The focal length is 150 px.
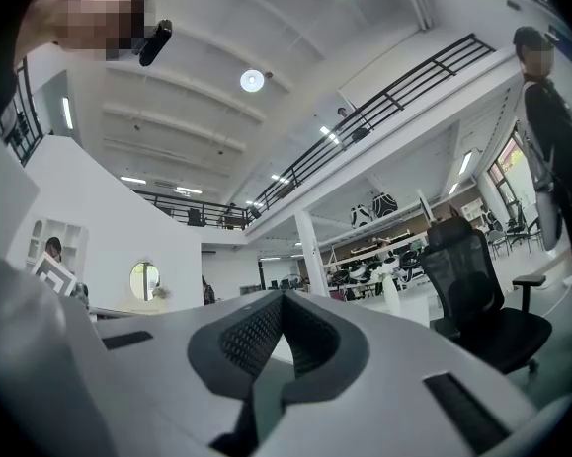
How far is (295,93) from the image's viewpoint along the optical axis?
3.434 m

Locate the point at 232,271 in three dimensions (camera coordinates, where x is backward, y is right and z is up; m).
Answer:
(-5.246, -1.956, -1.616)

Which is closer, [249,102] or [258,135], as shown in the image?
[249,102]

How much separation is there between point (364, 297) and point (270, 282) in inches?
204.71

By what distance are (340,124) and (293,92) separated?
7.898 feet

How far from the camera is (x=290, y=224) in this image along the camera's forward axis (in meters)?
4.465

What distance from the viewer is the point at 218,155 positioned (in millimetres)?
5568

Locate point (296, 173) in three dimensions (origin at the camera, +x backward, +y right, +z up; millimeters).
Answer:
(-3783, 290, 1471)

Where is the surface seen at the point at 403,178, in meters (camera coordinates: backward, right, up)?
(-2.732, 2.666, 1.101)

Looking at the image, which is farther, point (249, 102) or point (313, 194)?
point (249, 102)

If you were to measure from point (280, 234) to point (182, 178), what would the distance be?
18.279 feet

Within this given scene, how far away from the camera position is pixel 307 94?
123.06 inches

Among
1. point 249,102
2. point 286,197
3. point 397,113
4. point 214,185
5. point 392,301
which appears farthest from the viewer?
point 214,185

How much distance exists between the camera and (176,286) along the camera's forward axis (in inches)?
76.13

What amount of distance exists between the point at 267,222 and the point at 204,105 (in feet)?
14.629

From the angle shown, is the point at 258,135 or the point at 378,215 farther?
the point at 258,135

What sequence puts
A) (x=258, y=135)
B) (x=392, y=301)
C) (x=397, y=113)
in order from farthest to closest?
(x=258, y=135), (x=397, y=113), (x=392, y=301)

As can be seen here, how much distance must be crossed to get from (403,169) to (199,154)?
695.4 centimetres

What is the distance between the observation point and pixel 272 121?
4254mm

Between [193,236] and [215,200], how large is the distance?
614.6 cm

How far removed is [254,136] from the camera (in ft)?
16.587

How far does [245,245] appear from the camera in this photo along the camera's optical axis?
5001 millimetres

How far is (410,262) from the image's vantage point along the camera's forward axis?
1644mm
